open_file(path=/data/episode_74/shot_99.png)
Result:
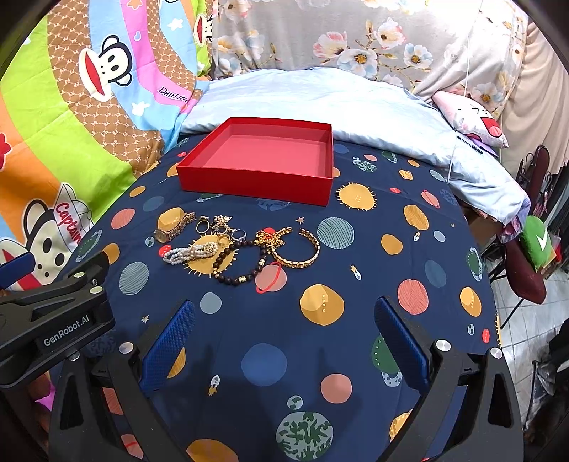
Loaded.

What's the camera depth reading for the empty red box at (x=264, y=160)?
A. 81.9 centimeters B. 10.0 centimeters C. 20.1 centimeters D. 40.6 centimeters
D
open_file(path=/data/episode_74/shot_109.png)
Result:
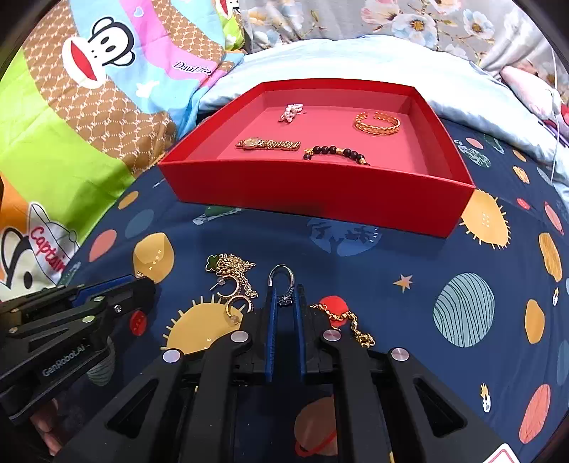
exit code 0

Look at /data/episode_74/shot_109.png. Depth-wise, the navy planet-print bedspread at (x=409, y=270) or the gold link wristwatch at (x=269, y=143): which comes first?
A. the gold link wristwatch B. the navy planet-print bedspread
B
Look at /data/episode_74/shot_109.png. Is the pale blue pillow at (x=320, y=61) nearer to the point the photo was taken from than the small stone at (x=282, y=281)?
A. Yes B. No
B
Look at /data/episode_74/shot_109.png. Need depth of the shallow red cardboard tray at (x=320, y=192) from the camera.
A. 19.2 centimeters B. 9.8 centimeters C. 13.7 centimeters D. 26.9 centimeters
C
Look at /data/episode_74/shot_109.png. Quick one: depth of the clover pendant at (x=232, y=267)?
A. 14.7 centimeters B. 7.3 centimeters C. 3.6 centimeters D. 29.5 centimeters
A
